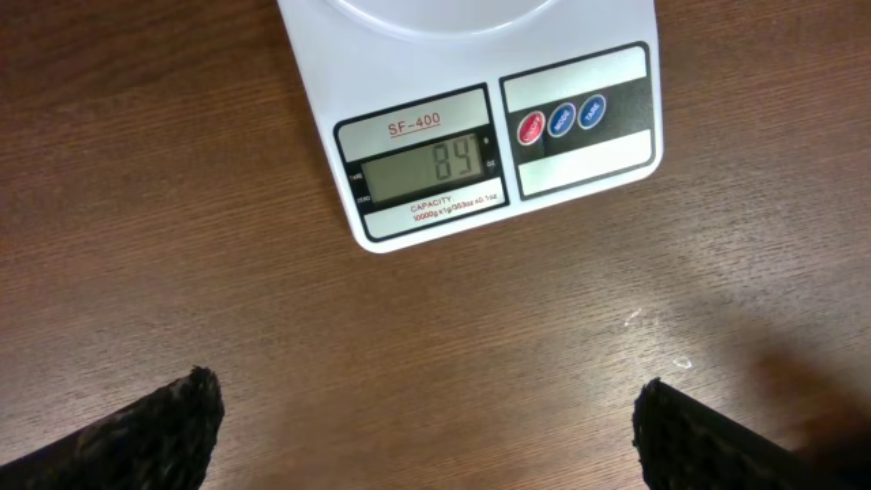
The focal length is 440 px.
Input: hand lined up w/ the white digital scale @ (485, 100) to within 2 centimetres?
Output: no
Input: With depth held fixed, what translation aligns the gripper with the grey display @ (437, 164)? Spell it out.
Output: right by zero centimetres, up by two centimetres
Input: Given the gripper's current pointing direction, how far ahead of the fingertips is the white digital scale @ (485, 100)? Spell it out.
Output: thirteen centimetres
